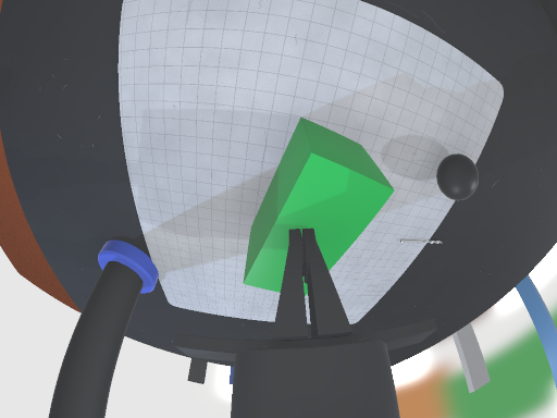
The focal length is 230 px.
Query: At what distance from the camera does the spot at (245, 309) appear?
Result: 31.6 cm.
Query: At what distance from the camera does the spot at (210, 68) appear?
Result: 12.7 cm.
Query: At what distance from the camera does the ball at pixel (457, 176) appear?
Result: 13.6 cm.
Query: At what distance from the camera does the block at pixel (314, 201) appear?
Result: 11.5 cm.
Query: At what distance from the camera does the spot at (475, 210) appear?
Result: 19.9 cm.
